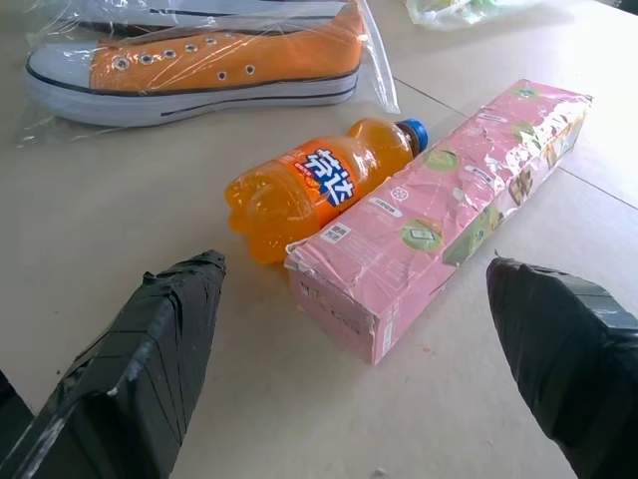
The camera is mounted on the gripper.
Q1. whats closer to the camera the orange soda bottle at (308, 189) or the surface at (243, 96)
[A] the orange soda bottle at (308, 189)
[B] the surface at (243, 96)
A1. [A]

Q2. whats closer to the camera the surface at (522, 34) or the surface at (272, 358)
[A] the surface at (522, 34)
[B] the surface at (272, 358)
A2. [B]

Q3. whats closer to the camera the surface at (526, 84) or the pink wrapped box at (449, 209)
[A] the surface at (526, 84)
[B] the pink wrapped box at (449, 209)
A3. [B]

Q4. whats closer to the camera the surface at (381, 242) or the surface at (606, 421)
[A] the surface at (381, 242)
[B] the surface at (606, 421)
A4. [B]

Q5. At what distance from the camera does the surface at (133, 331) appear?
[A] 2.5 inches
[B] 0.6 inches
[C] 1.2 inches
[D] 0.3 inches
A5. [A]

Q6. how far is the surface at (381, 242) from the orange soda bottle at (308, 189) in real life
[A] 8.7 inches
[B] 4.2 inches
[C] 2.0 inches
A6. [C]

